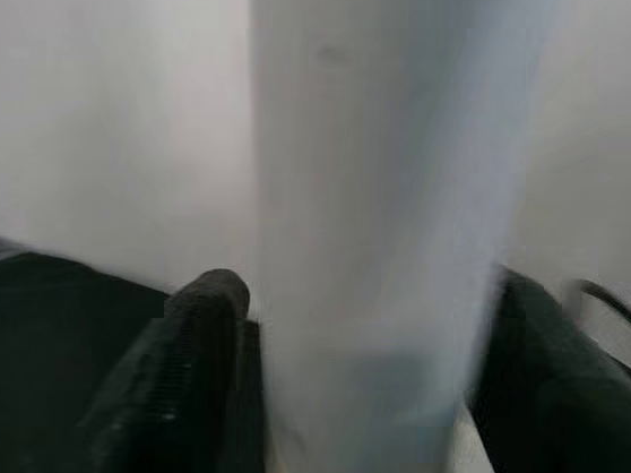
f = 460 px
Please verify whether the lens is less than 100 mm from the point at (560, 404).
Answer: yes
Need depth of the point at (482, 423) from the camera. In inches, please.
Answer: approximately 2.9 in
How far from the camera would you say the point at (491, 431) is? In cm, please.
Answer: approximately 7.4 cm
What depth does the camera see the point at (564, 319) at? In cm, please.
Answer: approximately 7.0 cm
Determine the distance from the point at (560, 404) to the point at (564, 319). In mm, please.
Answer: approximately 14 mm
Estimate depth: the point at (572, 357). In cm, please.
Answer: approximately 6.4 cm
